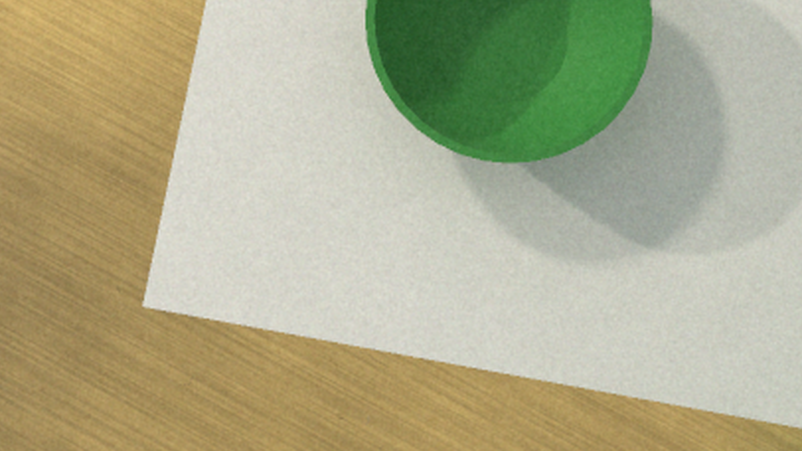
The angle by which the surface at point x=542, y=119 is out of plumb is 40°.
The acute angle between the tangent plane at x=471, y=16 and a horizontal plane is 0°.
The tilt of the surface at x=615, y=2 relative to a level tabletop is 61°.
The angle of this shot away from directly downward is 0°.
